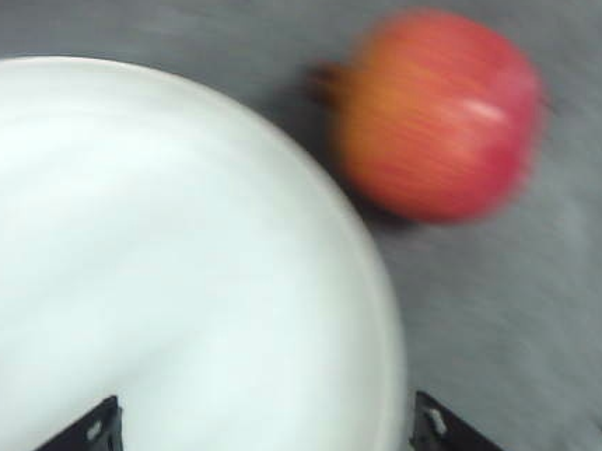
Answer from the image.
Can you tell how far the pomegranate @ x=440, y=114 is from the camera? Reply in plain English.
I'd estimate 226 mm.
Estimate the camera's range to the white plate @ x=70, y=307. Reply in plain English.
Roughly 223 mm from the viewpoint.
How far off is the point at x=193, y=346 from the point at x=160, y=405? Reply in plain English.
Roughly 25 mm in a straight line.
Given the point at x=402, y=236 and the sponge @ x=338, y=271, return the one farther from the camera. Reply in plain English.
I'd need a view that shows the sponge, and this one doesn't.
